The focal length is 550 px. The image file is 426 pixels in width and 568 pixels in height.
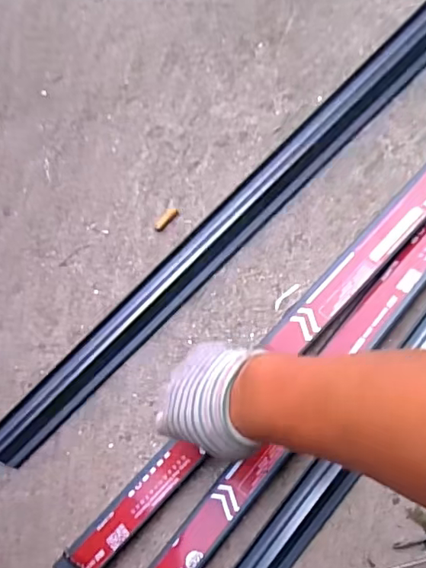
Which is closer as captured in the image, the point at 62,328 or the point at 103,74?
the point at 62,328

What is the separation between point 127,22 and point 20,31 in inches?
5.07

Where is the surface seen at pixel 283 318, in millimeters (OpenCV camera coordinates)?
(76, 41, 605)

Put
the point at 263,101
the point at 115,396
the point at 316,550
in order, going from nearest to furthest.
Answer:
the point at 316,550, the point at 115,396, the point at 263,101

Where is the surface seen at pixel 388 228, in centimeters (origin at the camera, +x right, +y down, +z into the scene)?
(18.2, -5.1, 60.5)

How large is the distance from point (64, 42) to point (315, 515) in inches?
24.17

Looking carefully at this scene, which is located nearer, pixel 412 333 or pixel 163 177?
pixel 412 333

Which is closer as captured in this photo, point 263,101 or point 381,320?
point 381,320

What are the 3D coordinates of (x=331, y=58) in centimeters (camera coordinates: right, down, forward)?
(12.9, -23.7, 67.9)

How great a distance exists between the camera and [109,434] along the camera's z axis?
59.3cm

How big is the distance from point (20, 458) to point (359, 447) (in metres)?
0.429

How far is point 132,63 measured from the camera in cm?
70.4

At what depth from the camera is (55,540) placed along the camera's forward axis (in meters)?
0.557

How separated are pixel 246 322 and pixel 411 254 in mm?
184

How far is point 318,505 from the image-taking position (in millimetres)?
551

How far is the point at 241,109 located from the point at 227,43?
0.258ft

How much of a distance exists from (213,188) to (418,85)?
9.63 inches

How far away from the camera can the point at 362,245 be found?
609 millimetres

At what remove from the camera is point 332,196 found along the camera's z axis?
641 millimetres

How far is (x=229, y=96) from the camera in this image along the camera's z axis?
2.230 feet

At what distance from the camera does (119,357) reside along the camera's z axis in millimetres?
609

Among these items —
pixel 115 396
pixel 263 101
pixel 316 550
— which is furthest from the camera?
pixel 263 101

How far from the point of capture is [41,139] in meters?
0.691
